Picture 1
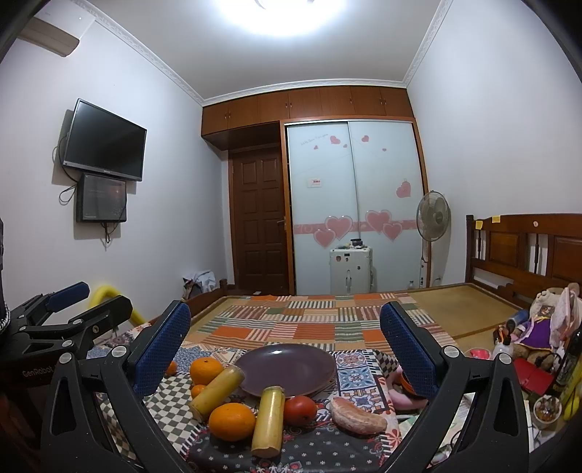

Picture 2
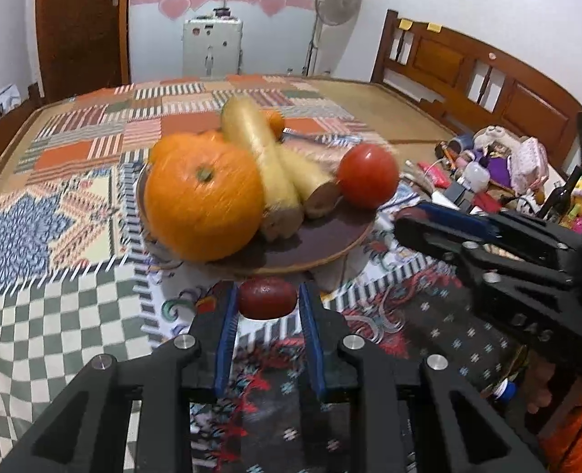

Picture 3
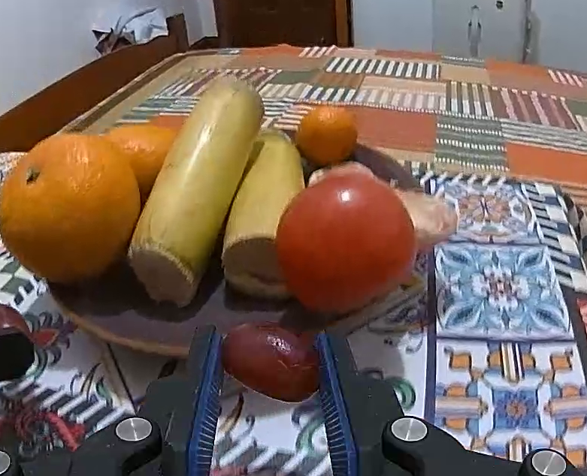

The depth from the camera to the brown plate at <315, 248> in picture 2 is 0.18m.
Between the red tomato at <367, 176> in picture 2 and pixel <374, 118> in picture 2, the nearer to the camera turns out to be the red tomato at <367, 176> in picture 2.
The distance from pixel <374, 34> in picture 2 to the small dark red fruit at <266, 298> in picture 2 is 1.92m.
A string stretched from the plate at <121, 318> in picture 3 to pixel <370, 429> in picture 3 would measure 0.13m.
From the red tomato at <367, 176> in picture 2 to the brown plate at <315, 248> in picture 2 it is 0.06m.
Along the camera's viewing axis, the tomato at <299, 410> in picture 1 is 0.24m out.
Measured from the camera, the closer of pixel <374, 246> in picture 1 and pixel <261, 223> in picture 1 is pixel <374, 246> in picture 1.
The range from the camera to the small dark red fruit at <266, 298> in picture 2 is 0.11m.
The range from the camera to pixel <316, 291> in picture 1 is 2.33m.
